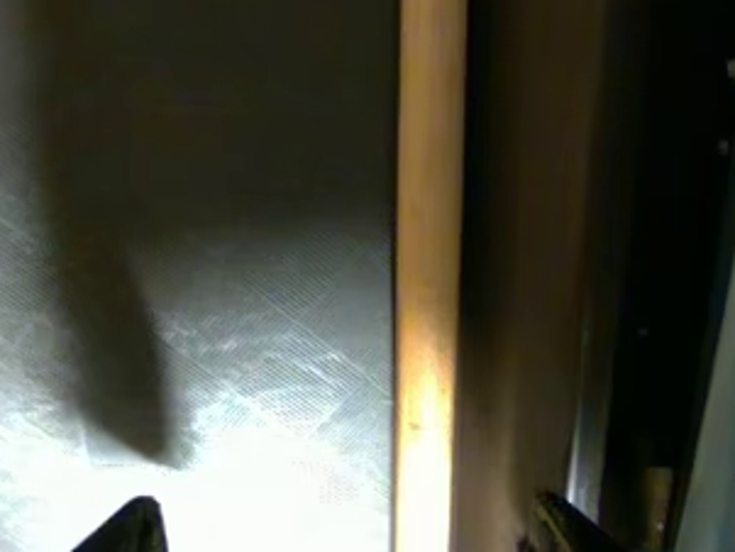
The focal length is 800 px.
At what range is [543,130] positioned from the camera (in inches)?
3.79

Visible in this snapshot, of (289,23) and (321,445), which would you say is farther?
(321,445)

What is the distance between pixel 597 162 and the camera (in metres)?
0.098

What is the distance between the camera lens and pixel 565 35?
0.303ft

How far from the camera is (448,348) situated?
10.5 cm

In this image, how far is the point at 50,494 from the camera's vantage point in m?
0.106

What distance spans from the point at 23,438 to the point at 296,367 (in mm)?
37

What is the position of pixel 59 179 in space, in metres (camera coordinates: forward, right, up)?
(0.091, -0.036, 0.011)

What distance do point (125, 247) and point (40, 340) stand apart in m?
0.017

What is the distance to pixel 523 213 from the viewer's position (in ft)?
0.327

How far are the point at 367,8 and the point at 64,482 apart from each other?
0.240ft

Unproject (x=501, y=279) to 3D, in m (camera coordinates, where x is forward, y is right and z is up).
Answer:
(0.103, 0.017, 0.000)

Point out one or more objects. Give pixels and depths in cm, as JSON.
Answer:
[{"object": "chopsticks", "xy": [428, 206], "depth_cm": 9.7}]

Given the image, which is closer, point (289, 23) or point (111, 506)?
point (289, 23)

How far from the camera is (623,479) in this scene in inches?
4.60

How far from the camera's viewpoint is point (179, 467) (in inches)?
4.21

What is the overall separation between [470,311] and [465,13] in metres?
0.037
